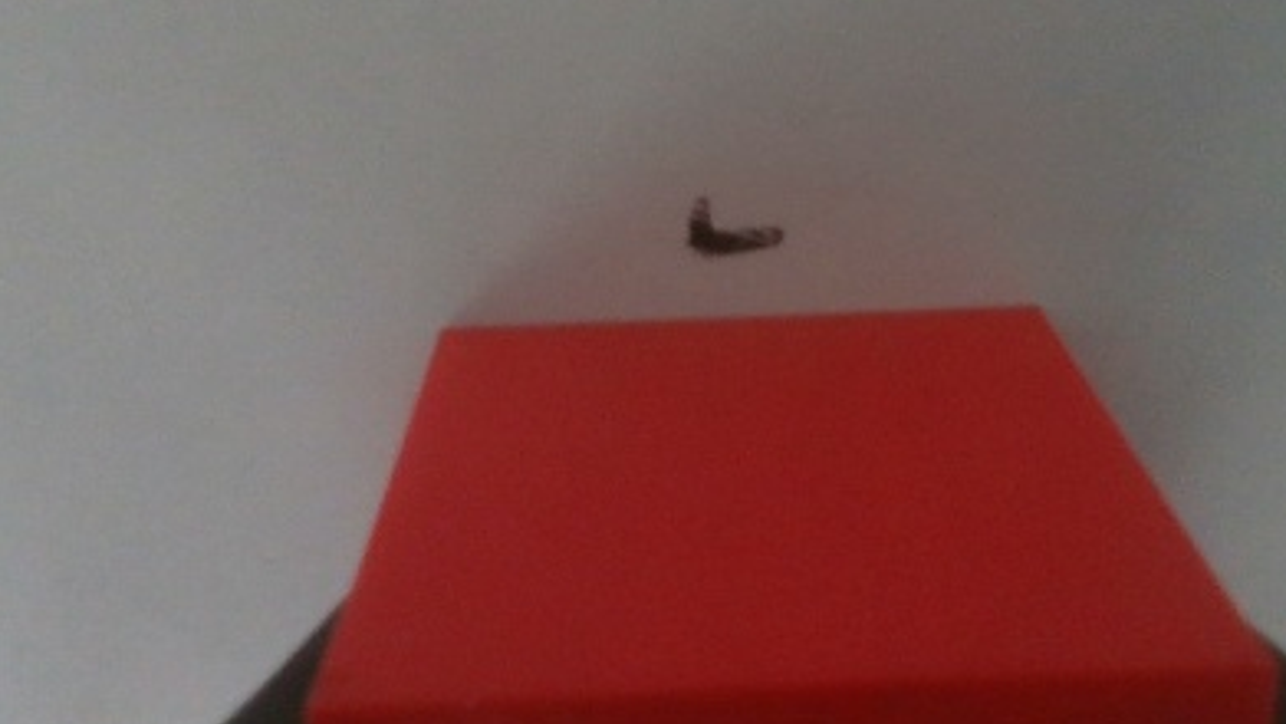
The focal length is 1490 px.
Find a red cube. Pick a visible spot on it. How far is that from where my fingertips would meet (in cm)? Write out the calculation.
Where the fingertips would meet: at (793, 671), depth ~ 11.9 cm
Red cube: at (791, 633), depth ~ 8.2 cm
Forward = object depth - fingertip depth = 8.2 - 11.9 = -3.7 cm
Right of the fingertips ~ -0.1 cm
Down from the fingertips ~ -1.1 cm
Total distance = sqrt(forward**2 + right**2 + down**2) = sqrt((-3.7)**2 + (-0.1)**2 + (-1.1)**2) = 3.9 cm
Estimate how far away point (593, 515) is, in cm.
9.2
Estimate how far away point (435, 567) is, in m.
0.09
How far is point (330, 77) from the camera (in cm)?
10.9
